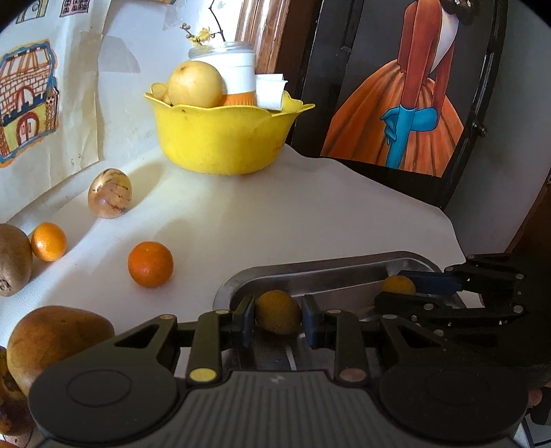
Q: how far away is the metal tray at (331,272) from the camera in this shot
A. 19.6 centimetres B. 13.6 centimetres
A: A
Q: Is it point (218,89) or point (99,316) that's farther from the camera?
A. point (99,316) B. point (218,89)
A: B
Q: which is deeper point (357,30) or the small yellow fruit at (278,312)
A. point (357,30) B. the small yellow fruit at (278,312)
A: A
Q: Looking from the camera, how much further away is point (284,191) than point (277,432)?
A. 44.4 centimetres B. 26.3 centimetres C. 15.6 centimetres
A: B
